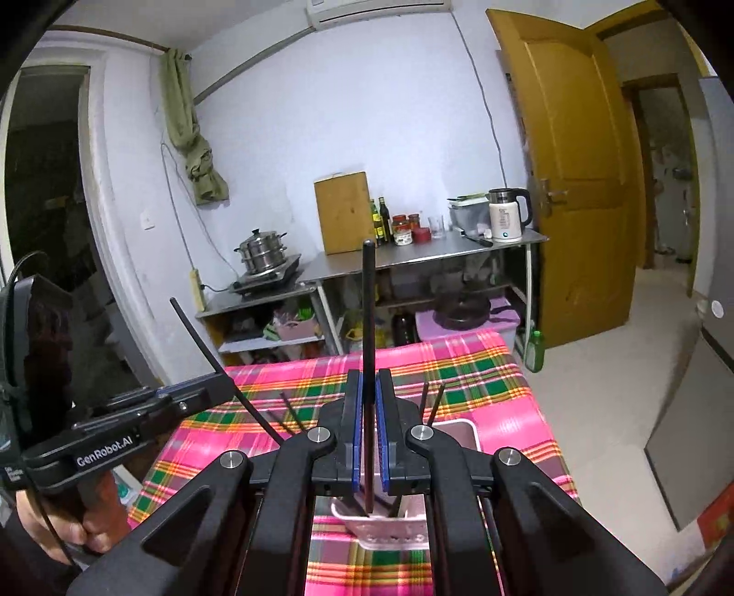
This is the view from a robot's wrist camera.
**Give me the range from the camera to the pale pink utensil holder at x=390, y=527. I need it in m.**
About 0.22 meters.

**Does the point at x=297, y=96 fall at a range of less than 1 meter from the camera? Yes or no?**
no

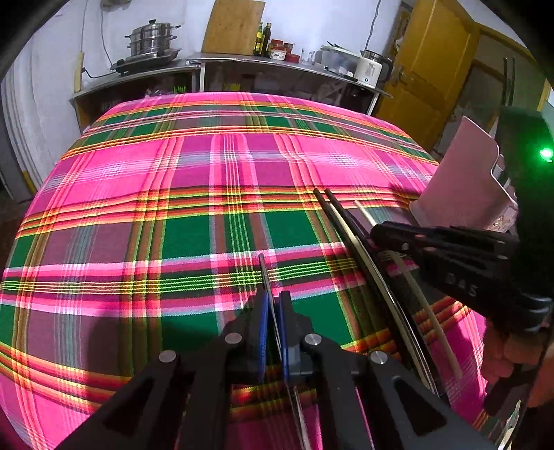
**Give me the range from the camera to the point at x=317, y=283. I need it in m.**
About 0.14 meters.

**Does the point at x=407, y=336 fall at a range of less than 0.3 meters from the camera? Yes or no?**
yes

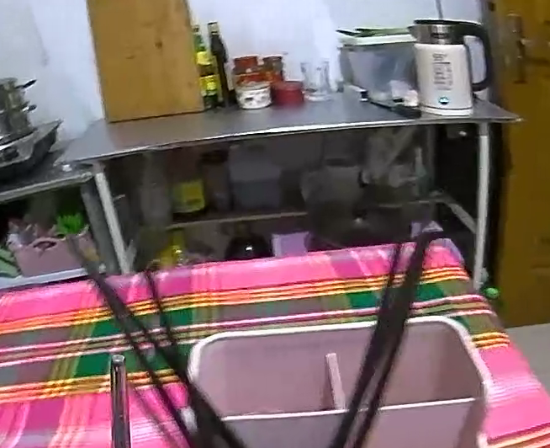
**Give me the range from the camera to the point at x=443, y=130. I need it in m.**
About 1.65 meters.

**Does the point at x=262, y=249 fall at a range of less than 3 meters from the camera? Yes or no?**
yes

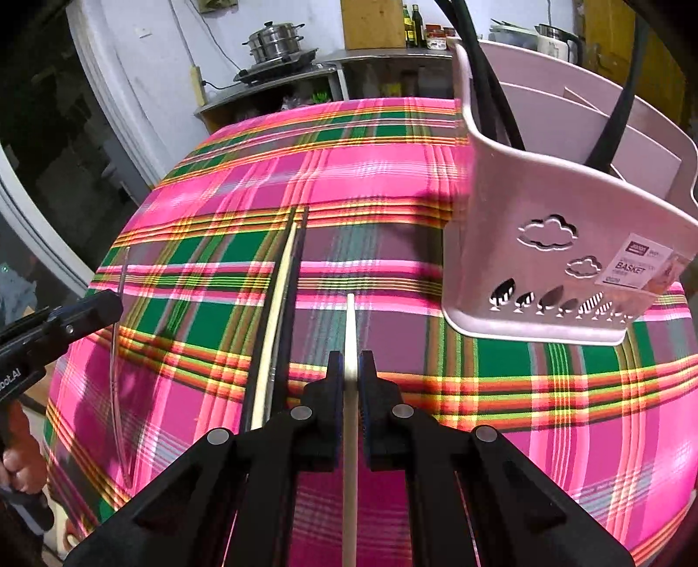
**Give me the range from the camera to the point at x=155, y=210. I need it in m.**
About 0.32 meters.

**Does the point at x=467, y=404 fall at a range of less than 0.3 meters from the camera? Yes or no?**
yes

